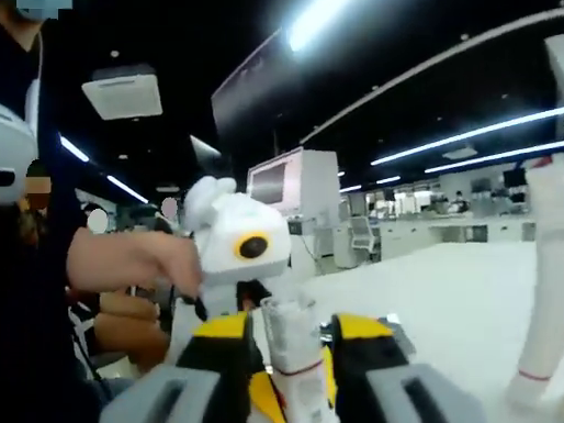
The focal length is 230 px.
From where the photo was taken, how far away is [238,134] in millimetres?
971

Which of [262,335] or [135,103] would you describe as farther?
[135,103]

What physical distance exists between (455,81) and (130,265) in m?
3.716

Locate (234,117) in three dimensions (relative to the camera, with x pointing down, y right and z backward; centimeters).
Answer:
(-42.4, -21.6, -96.0)

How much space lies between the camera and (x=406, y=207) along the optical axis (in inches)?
173.91

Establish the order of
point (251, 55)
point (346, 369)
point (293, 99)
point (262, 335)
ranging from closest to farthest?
point (346, 369) → point (262, 335) → point (293, 99) → point (251, 55)

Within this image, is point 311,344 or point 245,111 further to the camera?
point 245,111

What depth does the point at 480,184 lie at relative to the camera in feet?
11.120

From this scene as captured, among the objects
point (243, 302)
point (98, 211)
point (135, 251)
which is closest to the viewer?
point (243, 302)

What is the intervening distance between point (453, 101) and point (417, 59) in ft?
4.228

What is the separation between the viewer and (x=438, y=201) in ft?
13.278

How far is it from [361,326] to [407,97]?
374.9cm

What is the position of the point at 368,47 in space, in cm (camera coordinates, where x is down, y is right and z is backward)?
(-182.0, 93.2, -194.8)

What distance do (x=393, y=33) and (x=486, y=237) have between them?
7.618 feet

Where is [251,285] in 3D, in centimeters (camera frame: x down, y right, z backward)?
(6.4, -2.7, -19.4)

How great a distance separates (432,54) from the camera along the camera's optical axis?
1.747m

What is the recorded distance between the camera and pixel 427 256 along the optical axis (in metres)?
0.704

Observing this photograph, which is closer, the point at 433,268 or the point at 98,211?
the point at 433,268

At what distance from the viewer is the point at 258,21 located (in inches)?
62.53

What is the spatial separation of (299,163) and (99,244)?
2.201 ft

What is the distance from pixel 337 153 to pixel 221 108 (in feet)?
14.840

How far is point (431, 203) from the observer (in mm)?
4061

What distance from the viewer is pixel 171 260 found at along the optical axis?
0.218 meters
